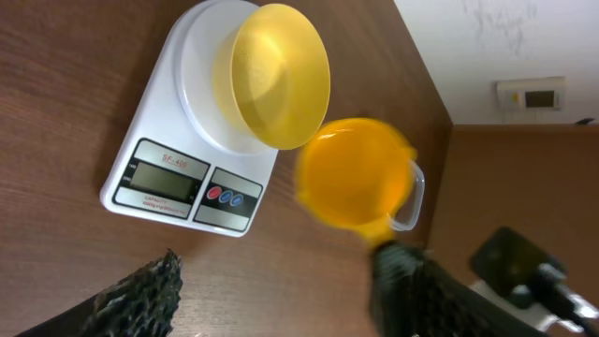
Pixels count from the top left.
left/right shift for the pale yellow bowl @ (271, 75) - left: 3 centimeters
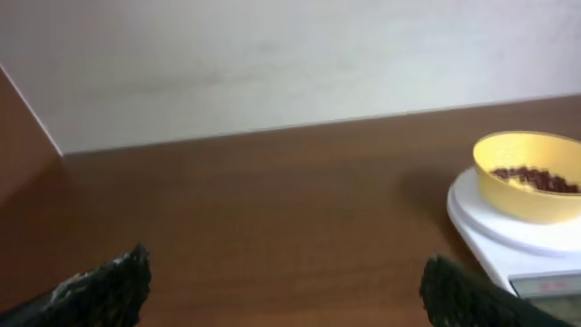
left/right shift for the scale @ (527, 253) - right: 23 centimeters
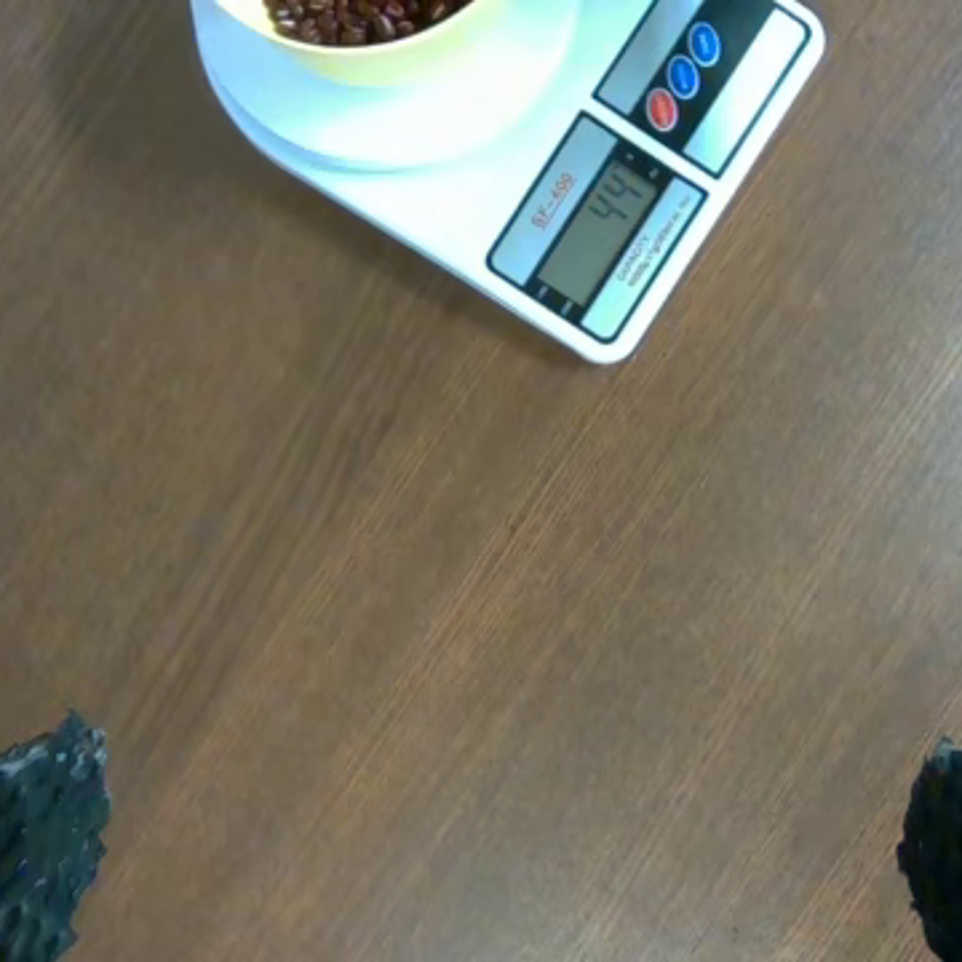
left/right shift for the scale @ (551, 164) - right: 1 centimeter
